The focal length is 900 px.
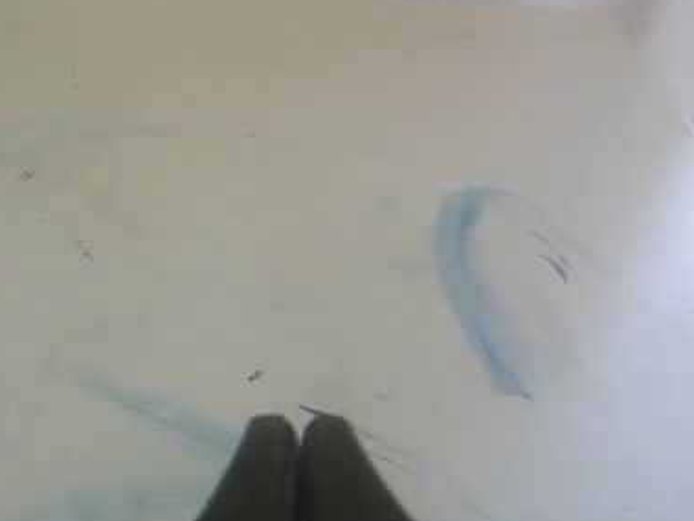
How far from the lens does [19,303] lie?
14.55 inches

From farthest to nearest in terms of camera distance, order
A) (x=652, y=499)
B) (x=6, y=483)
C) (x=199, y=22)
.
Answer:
(x=199, y=22) > (x=652, y=499) > (x=6, y=483)

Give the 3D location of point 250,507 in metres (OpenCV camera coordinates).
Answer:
(-0.010, 0.025, 0.092)

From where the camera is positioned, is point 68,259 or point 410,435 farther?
point 68,259

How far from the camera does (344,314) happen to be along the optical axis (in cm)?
39.8

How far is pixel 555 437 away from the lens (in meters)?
0.36

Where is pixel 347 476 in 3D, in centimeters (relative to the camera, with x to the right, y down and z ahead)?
(0.0, 2.3, 9.9)

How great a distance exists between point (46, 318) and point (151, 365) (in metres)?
0.05

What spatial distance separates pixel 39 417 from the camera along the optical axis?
32.4cm

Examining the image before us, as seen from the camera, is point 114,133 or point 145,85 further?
point 145,85

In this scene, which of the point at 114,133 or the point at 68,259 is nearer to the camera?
the point at 68,259

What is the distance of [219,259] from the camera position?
0.41 meters

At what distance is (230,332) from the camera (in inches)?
14.82

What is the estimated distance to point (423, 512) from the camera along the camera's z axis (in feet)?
1.05

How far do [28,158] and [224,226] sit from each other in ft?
0.37

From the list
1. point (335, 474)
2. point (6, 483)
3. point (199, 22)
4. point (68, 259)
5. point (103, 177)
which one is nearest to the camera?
point (335, 474)

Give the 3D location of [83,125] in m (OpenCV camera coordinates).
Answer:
(-0.145, -0.075, 0.491)

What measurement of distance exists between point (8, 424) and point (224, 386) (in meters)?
0.08

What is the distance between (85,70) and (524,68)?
0.30 meters

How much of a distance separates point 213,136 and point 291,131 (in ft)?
0.15

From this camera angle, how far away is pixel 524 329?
411 millimetres

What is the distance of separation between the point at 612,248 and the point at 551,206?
0.04 metres

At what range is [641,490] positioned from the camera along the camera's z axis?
34.5cm
